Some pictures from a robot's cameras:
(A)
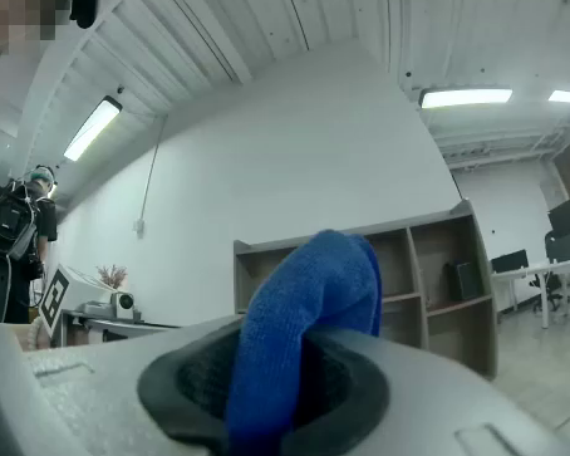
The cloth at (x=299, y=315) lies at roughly 8.2 centimetres from the camera.
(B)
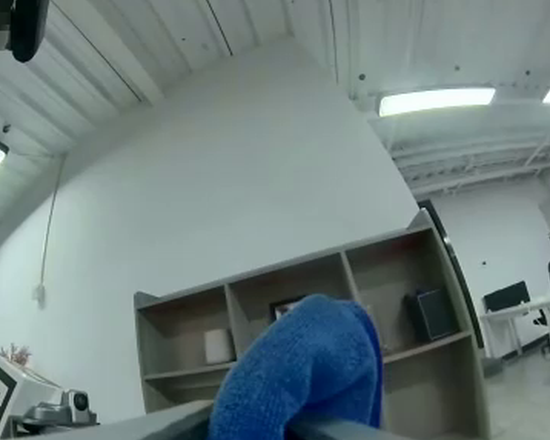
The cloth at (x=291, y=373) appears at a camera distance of 7.3 centimetres.
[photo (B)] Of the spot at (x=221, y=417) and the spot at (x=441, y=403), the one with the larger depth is the spot at (x=441, y=403).
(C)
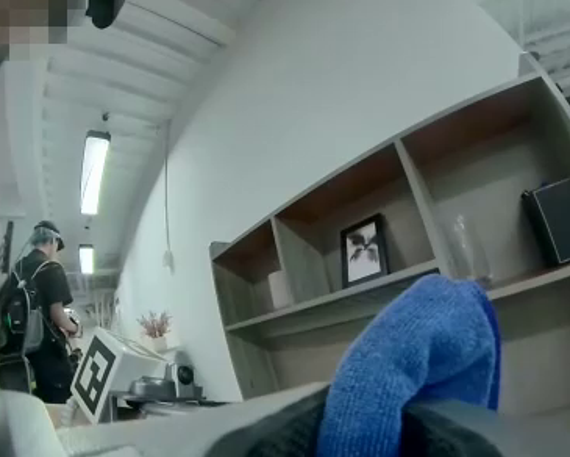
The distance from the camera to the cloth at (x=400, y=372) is 6.7 centimetres.
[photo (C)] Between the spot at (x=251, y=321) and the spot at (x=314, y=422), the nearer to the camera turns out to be the spot at (x=314, y=422).
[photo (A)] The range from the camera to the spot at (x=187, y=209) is 112.9 centimetres.
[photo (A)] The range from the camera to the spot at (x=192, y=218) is 108.8 centimetres.
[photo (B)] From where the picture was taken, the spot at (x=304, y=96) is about 117.8 centimetres away.
